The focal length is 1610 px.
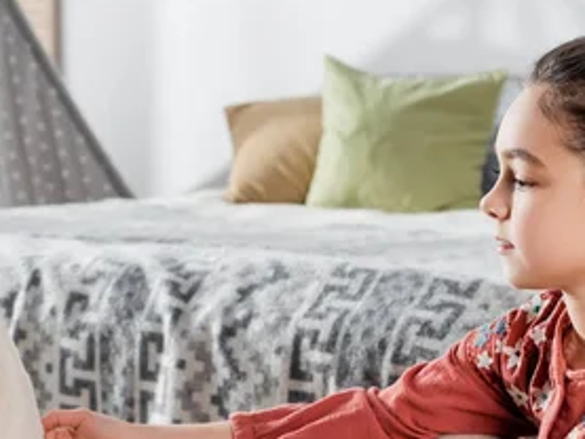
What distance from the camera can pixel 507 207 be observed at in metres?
1.36

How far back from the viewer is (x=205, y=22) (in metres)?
4.66

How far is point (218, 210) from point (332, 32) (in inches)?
39.0

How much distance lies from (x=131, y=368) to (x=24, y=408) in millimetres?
879

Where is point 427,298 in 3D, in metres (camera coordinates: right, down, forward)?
(0.17, 0.10, 2.10)

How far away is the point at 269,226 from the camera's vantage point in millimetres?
3085

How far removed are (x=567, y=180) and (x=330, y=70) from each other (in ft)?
8.44

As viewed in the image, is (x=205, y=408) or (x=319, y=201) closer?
(x=205, y=408)

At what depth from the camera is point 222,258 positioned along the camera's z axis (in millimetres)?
2387

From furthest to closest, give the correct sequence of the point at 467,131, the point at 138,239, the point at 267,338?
the point at 467,131 > the point at 138,239 > the point at 267,338

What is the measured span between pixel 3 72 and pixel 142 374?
1.92 meters

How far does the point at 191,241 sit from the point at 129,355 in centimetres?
39

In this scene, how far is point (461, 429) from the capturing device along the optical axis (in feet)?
4.98

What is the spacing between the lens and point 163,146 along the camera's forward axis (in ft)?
15.8

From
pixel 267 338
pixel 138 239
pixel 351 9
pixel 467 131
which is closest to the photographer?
pixel 267 338

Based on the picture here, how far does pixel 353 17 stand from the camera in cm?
432

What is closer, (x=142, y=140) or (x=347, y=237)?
(x=347, y=237)

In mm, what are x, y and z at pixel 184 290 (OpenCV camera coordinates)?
(-155, 102, 2319)

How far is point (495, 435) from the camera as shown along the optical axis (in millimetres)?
1524

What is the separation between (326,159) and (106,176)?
74 centimetres

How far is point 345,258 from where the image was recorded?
7.69 feet

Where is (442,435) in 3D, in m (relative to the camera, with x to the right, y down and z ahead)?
(0.14, 0.20, 1.52)
